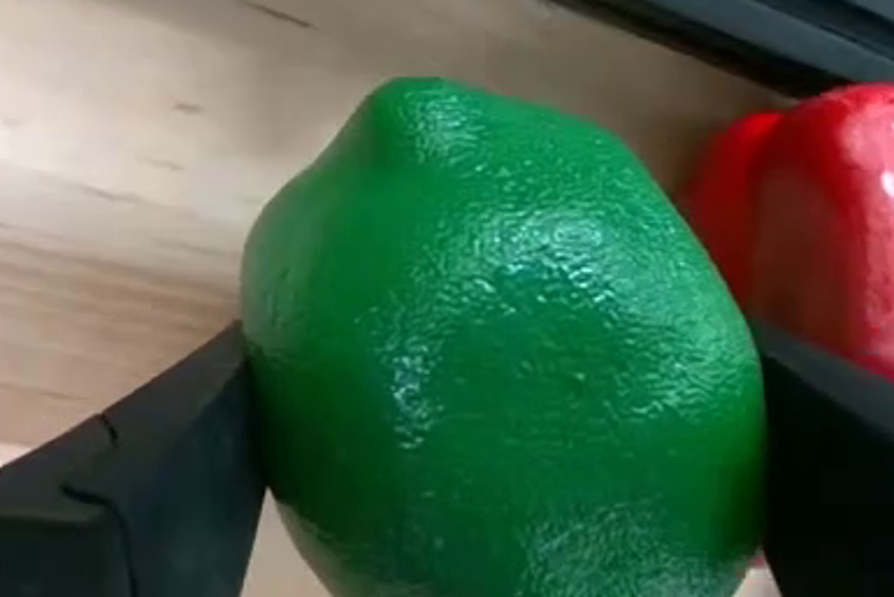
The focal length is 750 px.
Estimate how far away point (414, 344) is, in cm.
7.2
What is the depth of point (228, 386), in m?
0.081
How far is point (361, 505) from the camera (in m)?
0.074
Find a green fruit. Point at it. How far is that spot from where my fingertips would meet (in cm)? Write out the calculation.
Where the fingertips would meet: at (498, 343), depth ≈ 10.9 cm
Green fruit: at (507, 368), depth ≈ 7.2 cm
Ahead = object depth − fingertip depth = 7.2 − 10.9 = -3.7 cm
Right of the fingertips ≈ -0.3 cm
Down from the fingertips ≈ -0.4 cm
Straight-line distance = √(ahead² + right² + down²) = √((-3.7)² + (-0.3)² + (-0.4)²) = 3.7 cm
